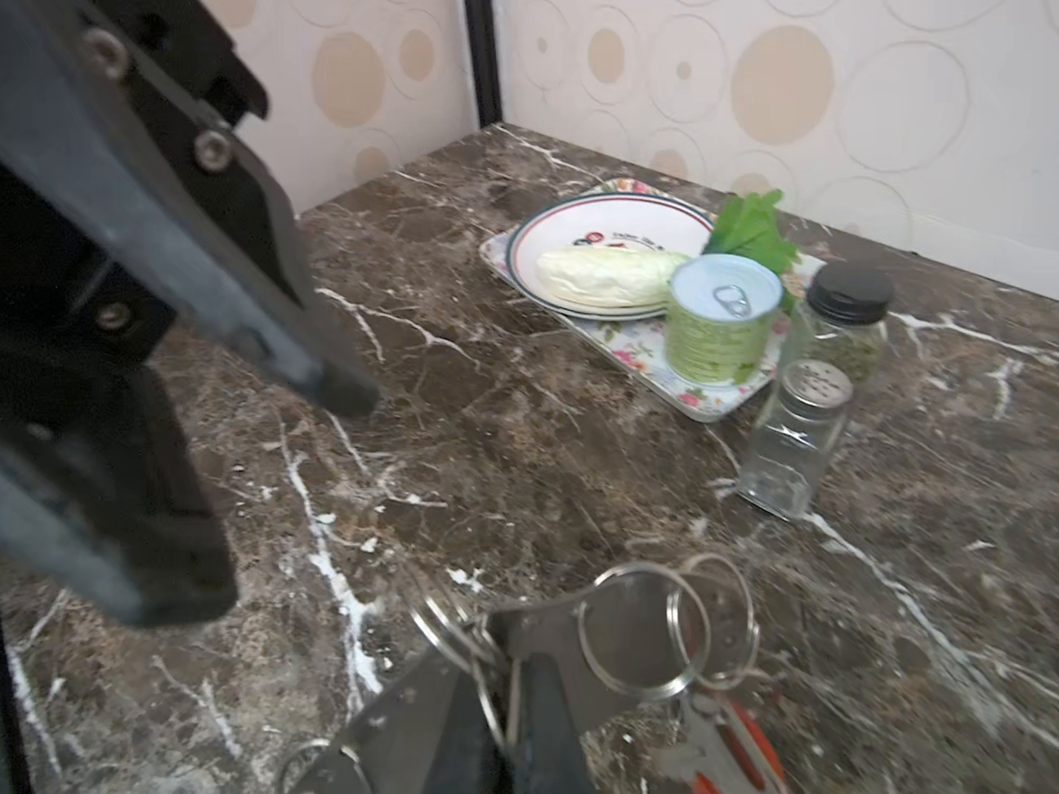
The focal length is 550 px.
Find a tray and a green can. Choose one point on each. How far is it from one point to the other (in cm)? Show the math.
Tray: at (626, 341), depth ≈ 45.0 cm
Green can: at (724, 290), depth ≈ 38.8 cm
Difference across the image ≈ 6.3 cm
Depth difference = 45.0 - 38.8 = 6.2 cm
Total distance = √(difference across the image² + depth difference²) = √(6.3² + 6.2²) = 8.8 cm
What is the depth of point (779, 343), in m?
0.42
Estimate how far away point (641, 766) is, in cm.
25.4
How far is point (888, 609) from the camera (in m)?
0.29
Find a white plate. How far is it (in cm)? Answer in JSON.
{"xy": [636, 222], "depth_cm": 55.7}
